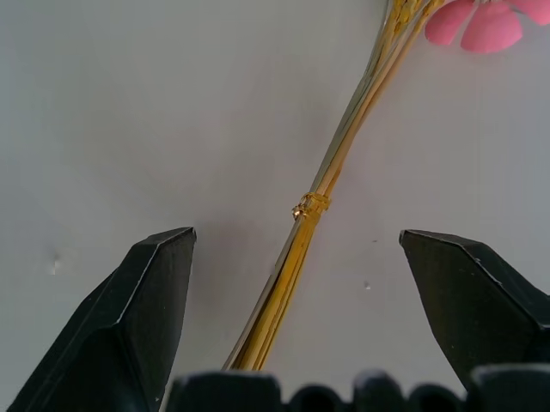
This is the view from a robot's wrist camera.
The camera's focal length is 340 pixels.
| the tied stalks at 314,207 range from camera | 4.0 inches |
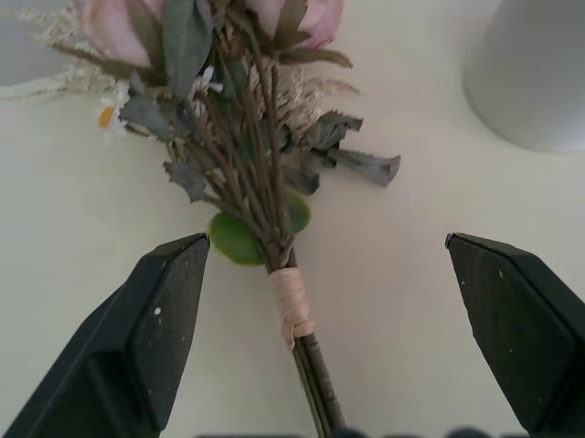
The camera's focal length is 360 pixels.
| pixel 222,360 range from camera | 6.1 inches |
